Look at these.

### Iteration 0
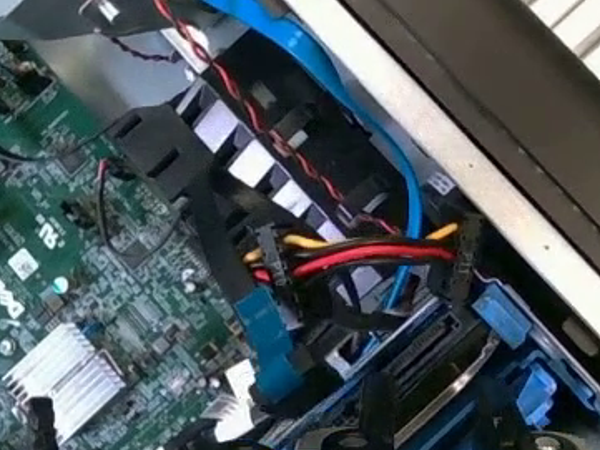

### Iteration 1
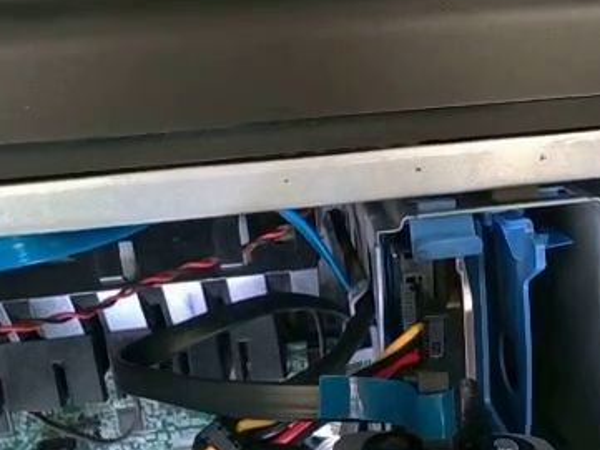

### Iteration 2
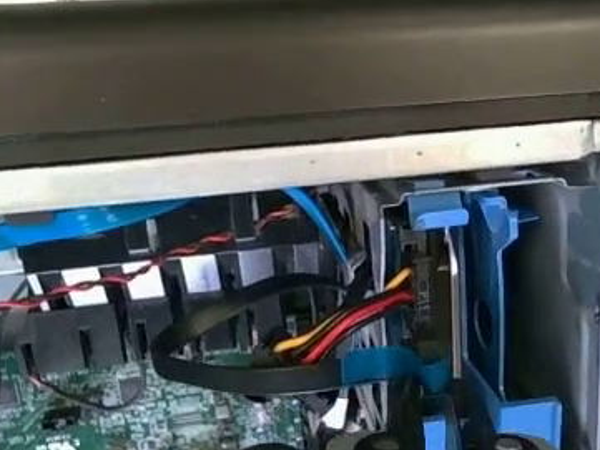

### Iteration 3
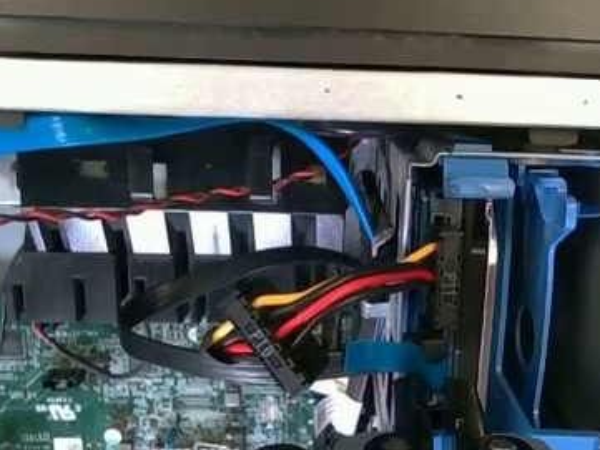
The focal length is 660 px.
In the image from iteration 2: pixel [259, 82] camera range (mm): 164
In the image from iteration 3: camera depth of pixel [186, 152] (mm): 212
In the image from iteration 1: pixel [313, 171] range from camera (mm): 140
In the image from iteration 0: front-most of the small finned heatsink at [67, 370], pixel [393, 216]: pixel [393, 216]
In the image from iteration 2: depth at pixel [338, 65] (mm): 164
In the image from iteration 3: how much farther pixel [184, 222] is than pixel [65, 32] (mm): 82
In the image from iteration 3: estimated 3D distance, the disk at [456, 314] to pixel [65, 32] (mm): 109
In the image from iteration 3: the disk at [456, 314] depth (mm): 162
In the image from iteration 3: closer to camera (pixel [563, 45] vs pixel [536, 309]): pixel [563, 45]
